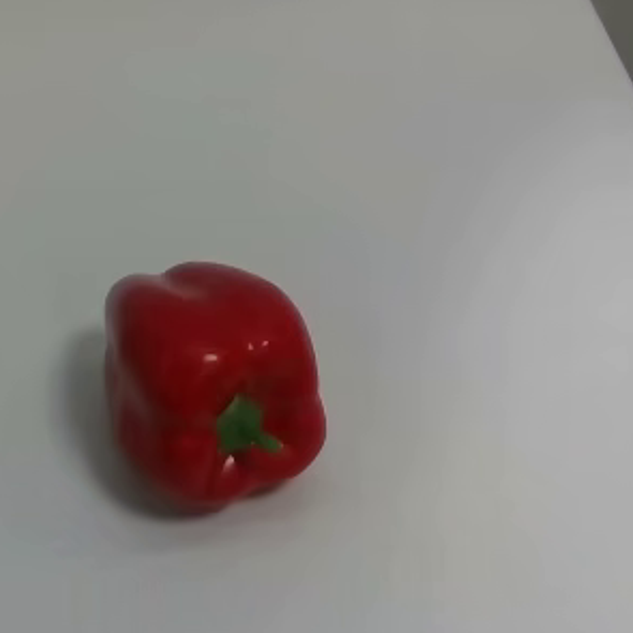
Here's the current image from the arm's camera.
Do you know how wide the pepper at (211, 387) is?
7.2 centimeters
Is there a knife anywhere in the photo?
No, there isn't.
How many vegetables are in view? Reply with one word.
One
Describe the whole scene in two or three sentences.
A glossy red bell pepper with a green stem sits on a plain, pale surface. It is left of centre, with its stem facing towards the camera and a soft shadow beside it. The rest of the surface is empty, and its edge shows at the top right corner.
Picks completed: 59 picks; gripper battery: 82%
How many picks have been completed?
59 picks
